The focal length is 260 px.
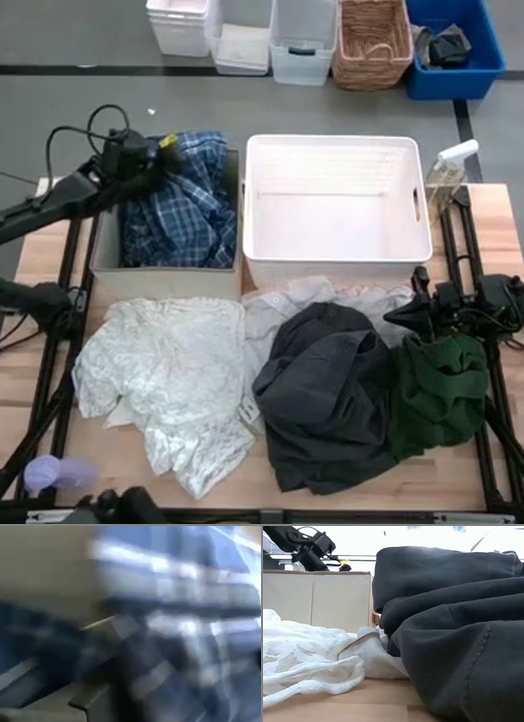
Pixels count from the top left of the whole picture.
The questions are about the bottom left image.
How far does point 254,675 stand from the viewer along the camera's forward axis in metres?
0.105

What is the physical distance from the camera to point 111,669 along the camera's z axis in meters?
0.083

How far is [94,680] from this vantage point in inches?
2.99

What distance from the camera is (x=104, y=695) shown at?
7.1 cm

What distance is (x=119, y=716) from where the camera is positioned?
8.1 centimetres

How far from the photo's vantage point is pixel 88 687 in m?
0.072

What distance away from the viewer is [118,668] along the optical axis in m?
0.084

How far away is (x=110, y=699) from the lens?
75 millimetres
